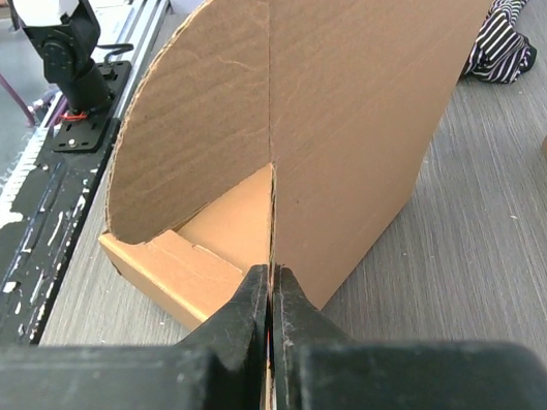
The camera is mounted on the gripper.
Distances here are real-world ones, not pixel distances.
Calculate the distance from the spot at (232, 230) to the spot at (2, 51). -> ~65 centimetres
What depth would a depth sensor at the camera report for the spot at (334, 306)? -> ~39 centimetres
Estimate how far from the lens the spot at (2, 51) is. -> ~77 centimetres
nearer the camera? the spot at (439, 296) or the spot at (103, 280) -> the spot at (439, 296)
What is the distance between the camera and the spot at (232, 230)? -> ~44 centimetres
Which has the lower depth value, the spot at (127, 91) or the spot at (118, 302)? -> the spot at (118, 302)
